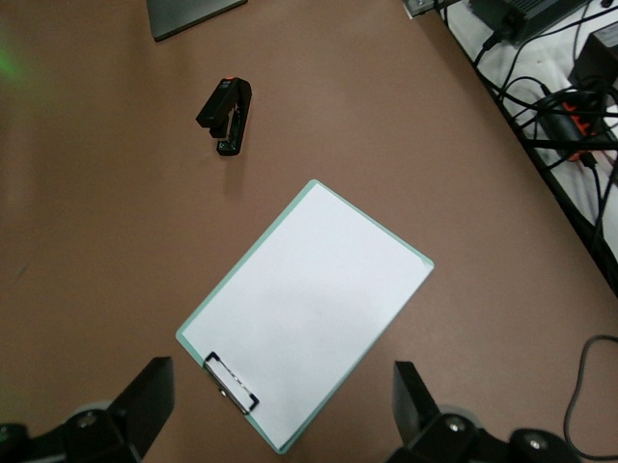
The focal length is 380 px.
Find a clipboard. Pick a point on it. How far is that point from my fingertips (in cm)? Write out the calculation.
Where the fingertips would meet: pixel (286, 369), depth ≈ 16.4 cm
Clipboard: pixel (299, 311), depth ≈ 50.7 cm
Ahead = object depth - fingertip depth = 50.7 - 16.4 = 34.3 cm
Right of the fingertips ≈ -0.5 cm
Down from the fingertips ≈ 4.6 cm
Total distance = sqrt(ahead^2 + right^2 + down^2) = sqrt(34.3^2 + (-0.5)^2 + 4.6^2) = 34.6 cm
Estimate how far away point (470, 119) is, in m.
0.55
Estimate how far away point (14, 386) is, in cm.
56.6
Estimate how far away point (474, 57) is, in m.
0.59
